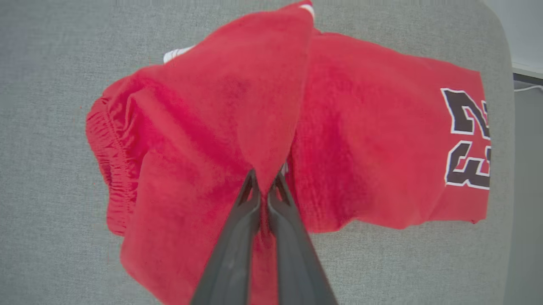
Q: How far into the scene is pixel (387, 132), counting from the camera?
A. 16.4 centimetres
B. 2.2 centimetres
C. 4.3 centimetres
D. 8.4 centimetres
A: A. 16.4 centimetres
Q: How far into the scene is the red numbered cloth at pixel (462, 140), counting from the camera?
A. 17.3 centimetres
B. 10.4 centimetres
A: A. 17.3 centimetres
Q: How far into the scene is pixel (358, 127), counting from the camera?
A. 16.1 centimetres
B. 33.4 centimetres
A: A. 16.1 centimetres
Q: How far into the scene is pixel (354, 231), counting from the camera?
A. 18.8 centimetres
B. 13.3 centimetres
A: A. 18.8 centimetres
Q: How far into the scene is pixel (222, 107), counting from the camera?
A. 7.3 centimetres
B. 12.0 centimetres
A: B. 12.0 centimetres
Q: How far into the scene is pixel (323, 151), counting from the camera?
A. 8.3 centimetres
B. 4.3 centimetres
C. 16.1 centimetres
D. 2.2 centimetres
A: C. 16.1 centimetres
